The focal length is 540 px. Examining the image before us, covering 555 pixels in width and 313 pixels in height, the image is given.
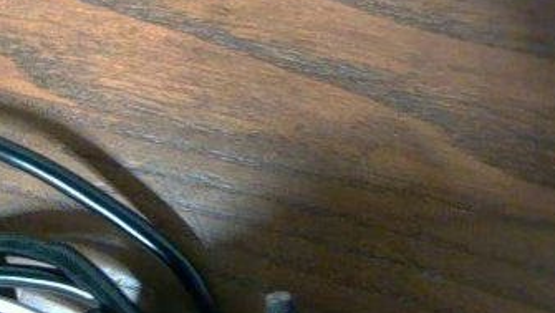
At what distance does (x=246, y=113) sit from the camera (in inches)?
4.13

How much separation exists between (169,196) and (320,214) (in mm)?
29

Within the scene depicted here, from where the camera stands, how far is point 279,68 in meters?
0.105

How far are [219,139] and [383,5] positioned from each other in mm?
39

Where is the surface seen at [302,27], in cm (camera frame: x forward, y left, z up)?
(10.6, -0.4, 2.5)

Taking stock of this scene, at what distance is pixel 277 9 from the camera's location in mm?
107

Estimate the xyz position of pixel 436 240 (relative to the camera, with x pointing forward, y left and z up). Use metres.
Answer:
(0.100, -0.027, -0.015)

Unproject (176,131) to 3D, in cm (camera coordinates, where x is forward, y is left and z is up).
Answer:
(10.5, 2.0, 0.5)

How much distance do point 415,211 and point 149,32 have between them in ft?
0.202

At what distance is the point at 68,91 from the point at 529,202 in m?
0.089

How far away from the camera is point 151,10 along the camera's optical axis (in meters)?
0.109

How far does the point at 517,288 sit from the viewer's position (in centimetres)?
9.8

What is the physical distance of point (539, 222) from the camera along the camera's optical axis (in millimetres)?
99

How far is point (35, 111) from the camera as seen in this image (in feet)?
0.355

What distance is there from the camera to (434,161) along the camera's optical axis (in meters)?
0.101

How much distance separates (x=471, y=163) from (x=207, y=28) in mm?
54

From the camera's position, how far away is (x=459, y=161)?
0.332 feet
